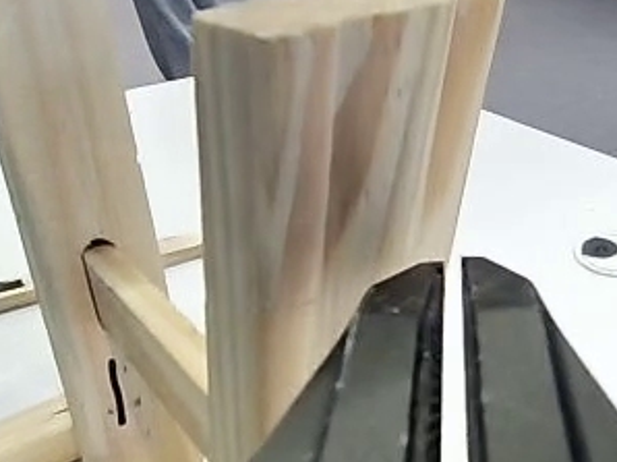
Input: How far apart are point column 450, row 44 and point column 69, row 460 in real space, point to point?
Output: 12.3in
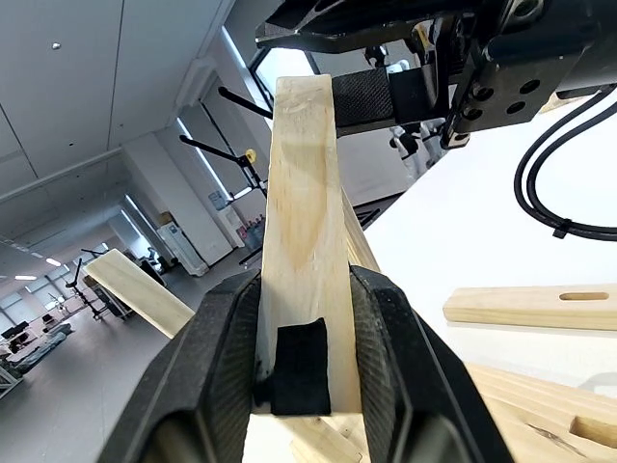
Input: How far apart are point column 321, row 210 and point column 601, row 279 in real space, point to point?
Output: 12.3in
